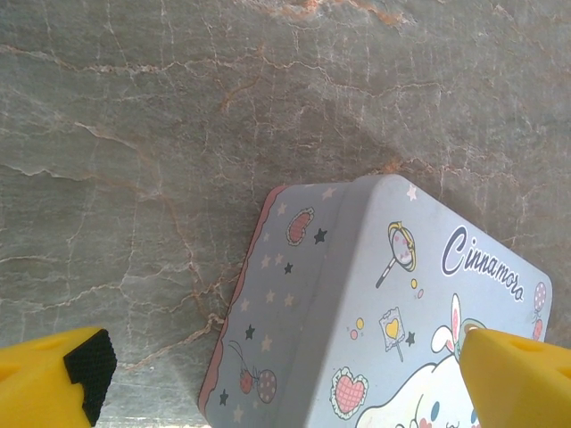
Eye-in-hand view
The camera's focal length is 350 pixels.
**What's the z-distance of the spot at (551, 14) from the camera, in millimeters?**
375mm.

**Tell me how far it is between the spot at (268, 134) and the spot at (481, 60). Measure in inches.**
9.1in.

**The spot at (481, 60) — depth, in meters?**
0.299m.

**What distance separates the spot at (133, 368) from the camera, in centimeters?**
15.1cm.

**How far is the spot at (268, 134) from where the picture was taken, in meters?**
0.184m.

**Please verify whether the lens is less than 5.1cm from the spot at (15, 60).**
No.

